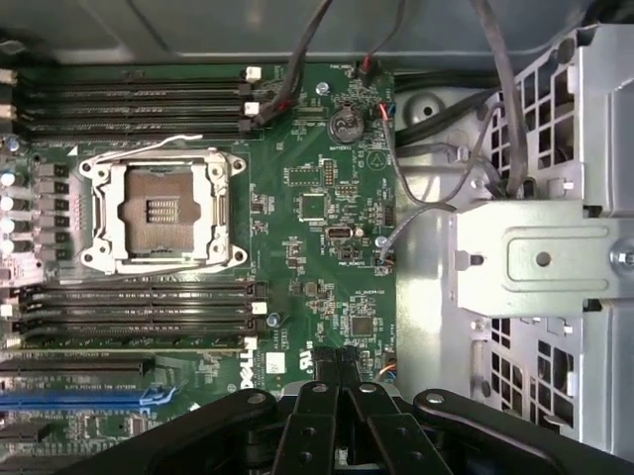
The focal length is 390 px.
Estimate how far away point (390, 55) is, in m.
0.236
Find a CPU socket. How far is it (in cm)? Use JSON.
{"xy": [159, 200], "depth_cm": 23.8}
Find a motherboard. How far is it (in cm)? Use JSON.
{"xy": [188, 246], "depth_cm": 23.8}
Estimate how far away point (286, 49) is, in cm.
23.1
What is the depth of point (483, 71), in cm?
25.4
